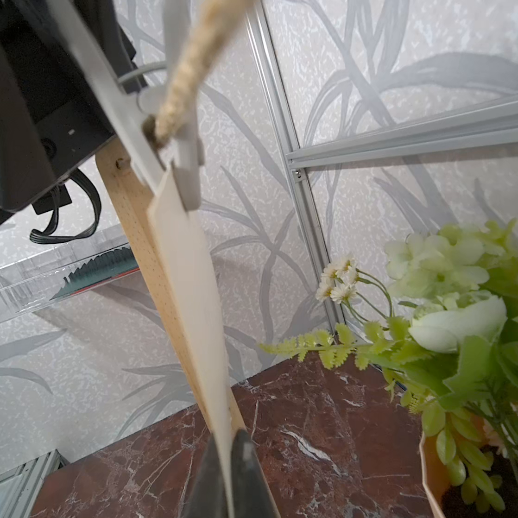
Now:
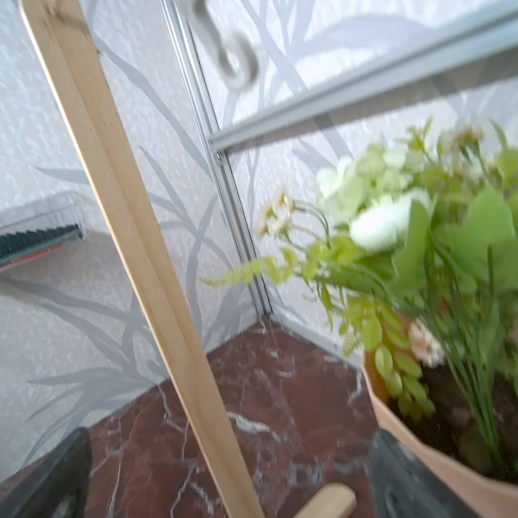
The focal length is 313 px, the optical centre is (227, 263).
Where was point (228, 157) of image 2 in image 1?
[307, 174]
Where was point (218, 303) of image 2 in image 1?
[291, 314]
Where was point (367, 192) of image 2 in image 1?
[433, 284]
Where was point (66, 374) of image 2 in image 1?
[152, 367]
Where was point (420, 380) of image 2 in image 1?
[488, 472]
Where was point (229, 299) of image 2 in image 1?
[302, 311]
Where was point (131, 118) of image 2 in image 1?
[214, 140]
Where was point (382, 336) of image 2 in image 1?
[445, 422]
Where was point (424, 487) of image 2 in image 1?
on the gripper
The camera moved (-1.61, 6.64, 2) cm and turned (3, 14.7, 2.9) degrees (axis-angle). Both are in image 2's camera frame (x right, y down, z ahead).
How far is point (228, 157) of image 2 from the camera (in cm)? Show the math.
Match in image 1: (307, 174)
Lens distortion: small, but non-square pixels can throw off triangulation
Depth ≈ 67.4 cm
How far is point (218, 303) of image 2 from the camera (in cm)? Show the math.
Match in image 1: (291, 314)
Lens distortion: small
With the camera's turn undone = (291, 314) rotated by (-3, -14.7, -2.9) degrees = (213, 329)
Parallax in y = 329 - 303 = 26 px
Pixels from centre = 329 - 263 = 66 px
Depth = (focal length * move down - pixels from centre * move ahead) / parallax = (313 * 6.64 - 66 * 2) / 26 = (2078.32 - 132) / 26 = 1946.32 / 26 = 74.9 cm
